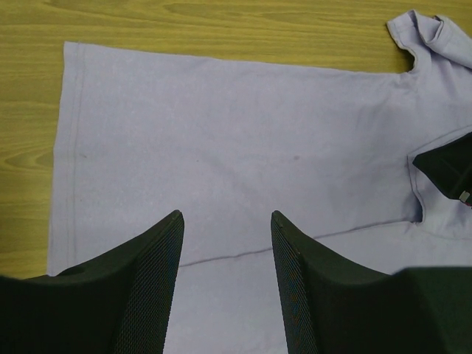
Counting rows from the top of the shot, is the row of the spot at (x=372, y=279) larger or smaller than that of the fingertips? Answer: larger
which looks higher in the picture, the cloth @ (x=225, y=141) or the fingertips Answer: the cloth @ (x=225, y=141)
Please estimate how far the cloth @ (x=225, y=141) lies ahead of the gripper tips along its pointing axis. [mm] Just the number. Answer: 160
